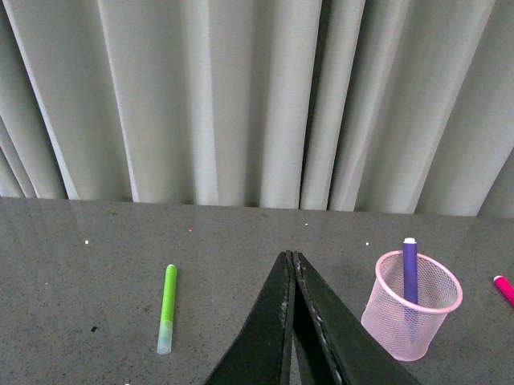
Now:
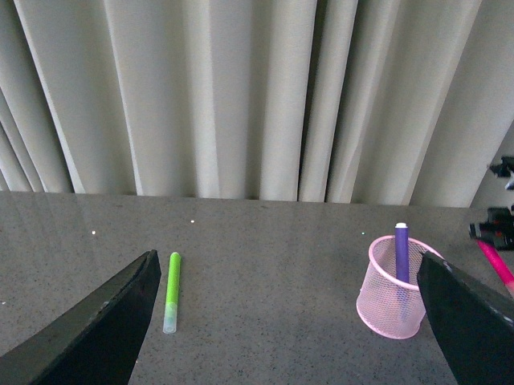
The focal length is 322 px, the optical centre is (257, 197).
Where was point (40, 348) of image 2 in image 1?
on the gripper
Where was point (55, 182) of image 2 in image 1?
[47, 187]
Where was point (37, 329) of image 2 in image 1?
[22, 349]
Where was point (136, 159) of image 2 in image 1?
[132, 164]
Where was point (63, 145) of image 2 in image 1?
[56, 150]
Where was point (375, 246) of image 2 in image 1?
[382, 262]
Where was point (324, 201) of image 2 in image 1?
[326, 209]
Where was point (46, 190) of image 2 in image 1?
[38, 196]
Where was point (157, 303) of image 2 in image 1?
[152, 320]
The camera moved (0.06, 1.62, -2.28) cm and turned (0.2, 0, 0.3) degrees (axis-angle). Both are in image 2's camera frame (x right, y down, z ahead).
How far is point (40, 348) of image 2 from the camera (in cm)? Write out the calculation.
Match in image 1: it moves with the camera, so can't triangulate
Depth by eye ~ 6.0 cm
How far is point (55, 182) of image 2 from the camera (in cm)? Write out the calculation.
Match in image 1: (47, 187)
Lens distortion: small
With the camera's turn undone = (47, 187) rotated by (-0.2, 0, -0.3) degrees = (47, 189)
Shift in x = 47 - 55 = -8 px, too small to triangulate
Depth by eye ~ 63.8 cm
